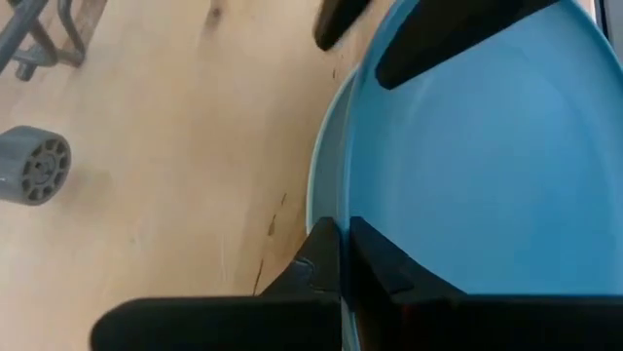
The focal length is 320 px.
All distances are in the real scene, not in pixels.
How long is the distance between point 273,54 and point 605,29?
1.006 ft

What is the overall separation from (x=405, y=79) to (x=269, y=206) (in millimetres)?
91

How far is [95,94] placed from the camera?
0.144m

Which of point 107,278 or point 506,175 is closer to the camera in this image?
point 107,278

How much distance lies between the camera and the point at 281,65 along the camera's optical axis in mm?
177

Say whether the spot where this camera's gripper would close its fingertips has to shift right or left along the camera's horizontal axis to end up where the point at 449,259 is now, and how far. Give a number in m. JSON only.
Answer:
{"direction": "right", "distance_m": 0.054}

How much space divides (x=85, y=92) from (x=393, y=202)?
0.485 feet

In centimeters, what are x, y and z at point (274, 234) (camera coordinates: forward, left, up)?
(15.4, 1.9, -2.7)

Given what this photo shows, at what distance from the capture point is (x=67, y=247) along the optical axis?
5.01 inches

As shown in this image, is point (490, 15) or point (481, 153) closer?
point (490, 15)

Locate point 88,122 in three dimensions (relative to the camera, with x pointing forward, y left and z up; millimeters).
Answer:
(140, 102, 25)

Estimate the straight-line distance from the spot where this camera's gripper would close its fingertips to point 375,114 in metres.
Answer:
0.050

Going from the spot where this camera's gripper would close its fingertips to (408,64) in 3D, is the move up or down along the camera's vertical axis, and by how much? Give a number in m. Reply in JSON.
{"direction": "up", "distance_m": 0.051}

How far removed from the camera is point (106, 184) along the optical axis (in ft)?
0.449

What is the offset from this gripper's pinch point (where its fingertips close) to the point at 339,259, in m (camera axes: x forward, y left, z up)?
(-0.034, 0.004, 0.000)

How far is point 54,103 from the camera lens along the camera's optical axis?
0.138m

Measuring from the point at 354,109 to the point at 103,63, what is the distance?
0.124 meters

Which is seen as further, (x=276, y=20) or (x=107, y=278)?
(x=276, y=20)

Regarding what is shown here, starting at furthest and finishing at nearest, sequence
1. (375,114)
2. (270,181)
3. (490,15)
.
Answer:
(270,181) > (375,114) > (490,15)

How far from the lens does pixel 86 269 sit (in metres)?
0.128

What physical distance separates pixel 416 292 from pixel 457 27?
66 mm

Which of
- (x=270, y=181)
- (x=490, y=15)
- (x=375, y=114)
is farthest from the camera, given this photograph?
(x=270, y=181)

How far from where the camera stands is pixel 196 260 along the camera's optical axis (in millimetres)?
141

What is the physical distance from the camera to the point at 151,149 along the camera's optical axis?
0.478 feet

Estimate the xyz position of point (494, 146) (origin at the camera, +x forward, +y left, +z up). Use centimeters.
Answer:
(16.8, -9.7, 1.7)

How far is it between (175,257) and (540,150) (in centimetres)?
20.4

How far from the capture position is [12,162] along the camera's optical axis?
97 millimetres
